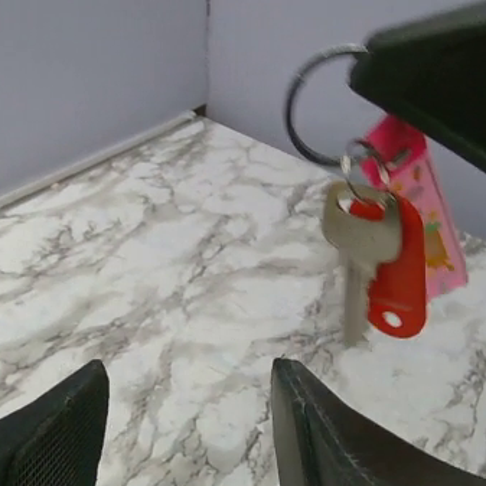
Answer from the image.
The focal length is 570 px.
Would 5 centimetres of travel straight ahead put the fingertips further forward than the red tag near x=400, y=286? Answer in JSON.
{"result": true}
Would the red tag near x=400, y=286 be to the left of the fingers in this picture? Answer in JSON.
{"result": false}
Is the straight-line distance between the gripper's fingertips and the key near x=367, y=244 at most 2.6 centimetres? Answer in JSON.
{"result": false}
